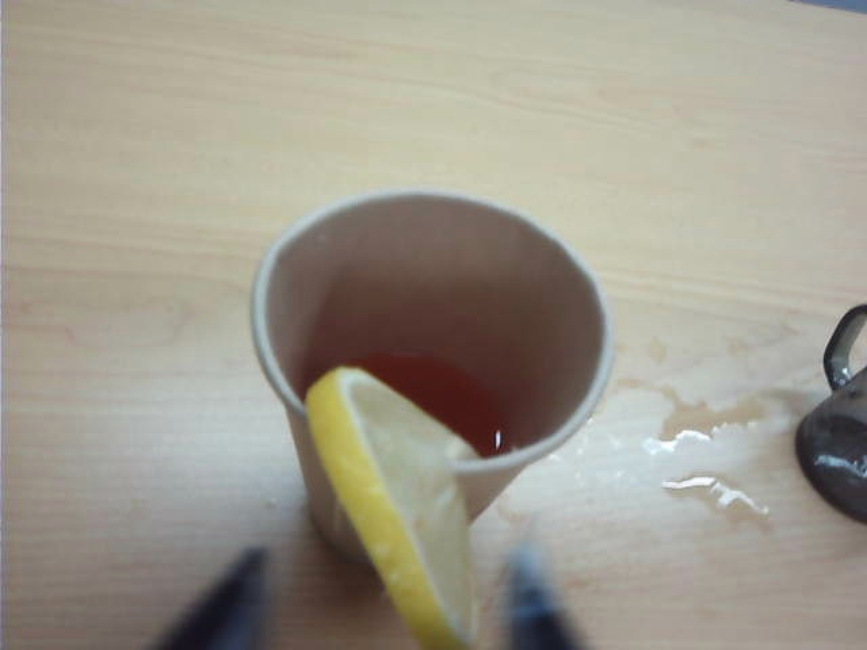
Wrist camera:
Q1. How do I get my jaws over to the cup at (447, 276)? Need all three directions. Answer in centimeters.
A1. right 0.9 cm, up 1.0 cm, forward 8.8 cm

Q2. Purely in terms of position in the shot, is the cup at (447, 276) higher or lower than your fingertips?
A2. higher

